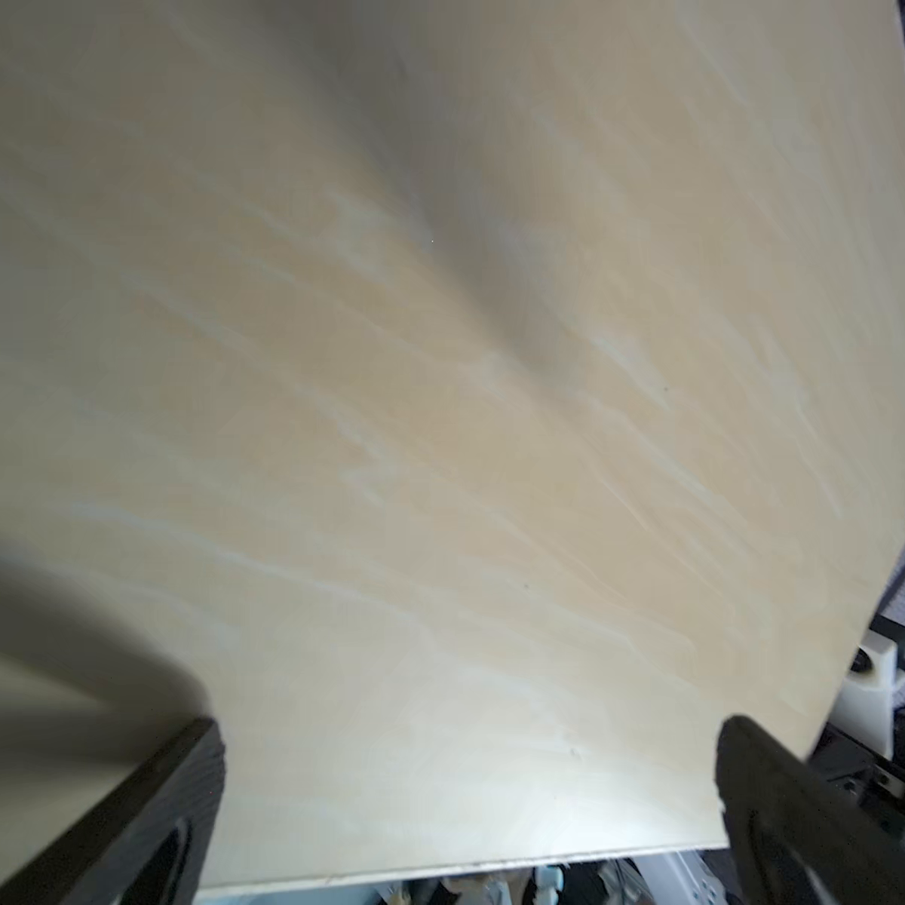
Q1. Does the pale plywood board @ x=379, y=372 lie closer than 29 mm to the tips of the claw? True or false?
A1. false

